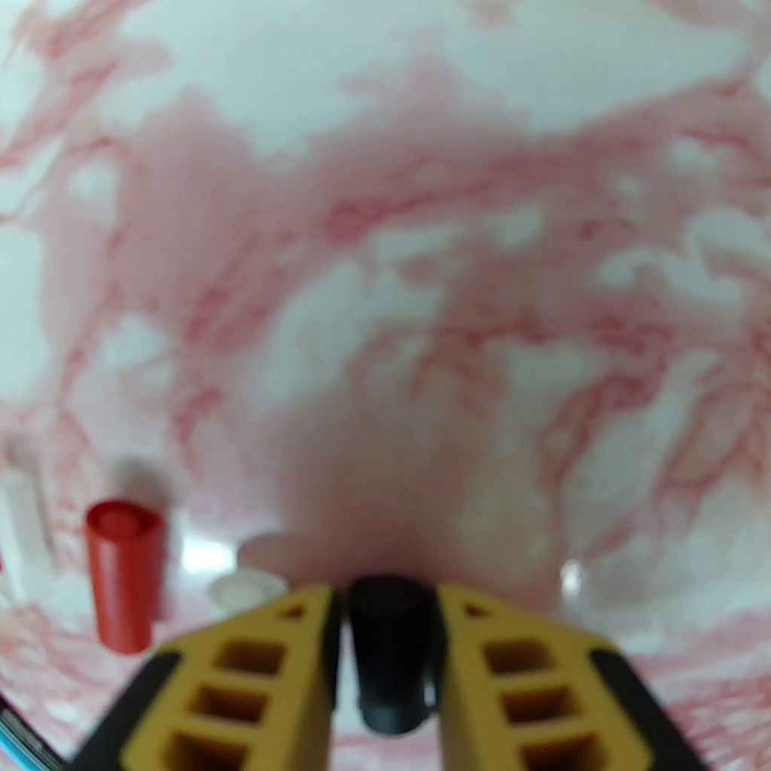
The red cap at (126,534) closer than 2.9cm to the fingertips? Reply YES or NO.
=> NO
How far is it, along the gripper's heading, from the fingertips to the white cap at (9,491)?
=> 1.1cm
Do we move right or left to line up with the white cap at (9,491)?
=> left
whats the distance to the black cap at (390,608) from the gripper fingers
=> 0.9cm
